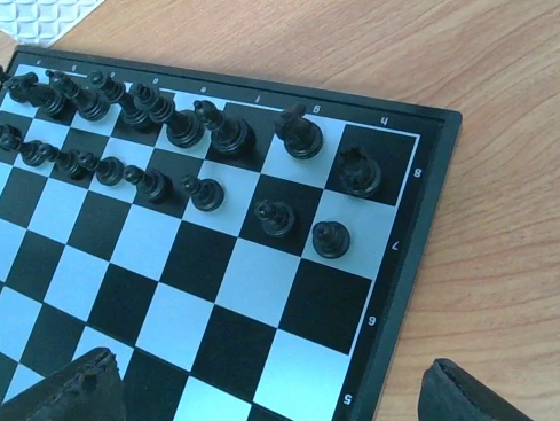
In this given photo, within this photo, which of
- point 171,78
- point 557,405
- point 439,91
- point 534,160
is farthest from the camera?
point 171,78

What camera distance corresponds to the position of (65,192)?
244 mm

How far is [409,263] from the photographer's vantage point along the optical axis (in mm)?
180

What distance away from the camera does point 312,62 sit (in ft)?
0.77

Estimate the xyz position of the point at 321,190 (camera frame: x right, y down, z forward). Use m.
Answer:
(0.018, -0.008, 0.198)

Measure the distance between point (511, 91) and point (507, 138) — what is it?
22mm

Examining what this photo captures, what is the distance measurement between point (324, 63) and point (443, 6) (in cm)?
6.3

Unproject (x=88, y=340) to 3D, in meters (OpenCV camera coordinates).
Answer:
(-0.094, 0.064, 0.215)

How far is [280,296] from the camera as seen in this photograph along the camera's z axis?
0.19m

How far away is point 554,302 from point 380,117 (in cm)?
10.1

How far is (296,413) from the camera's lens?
177 mm

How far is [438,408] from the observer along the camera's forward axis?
0.275 ft

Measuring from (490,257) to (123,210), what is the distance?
6.85 inches

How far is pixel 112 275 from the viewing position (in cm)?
22.0

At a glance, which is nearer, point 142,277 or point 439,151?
point 439,151

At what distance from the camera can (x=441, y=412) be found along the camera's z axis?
82mm

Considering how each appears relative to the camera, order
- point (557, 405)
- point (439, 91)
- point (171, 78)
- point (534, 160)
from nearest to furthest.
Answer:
point (557, 405)
point (534, 160)
point (439, 91)
point (171, 78)

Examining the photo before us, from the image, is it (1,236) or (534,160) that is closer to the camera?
(534,160)

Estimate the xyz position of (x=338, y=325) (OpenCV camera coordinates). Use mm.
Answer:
(24, 46, 181)

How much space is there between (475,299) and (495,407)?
0.12 metres

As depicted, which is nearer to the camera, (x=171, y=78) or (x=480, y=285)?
(x=480, y=285)

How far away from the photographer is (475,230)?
0.622 feet

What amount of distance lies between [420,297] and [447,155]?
0.06 metres
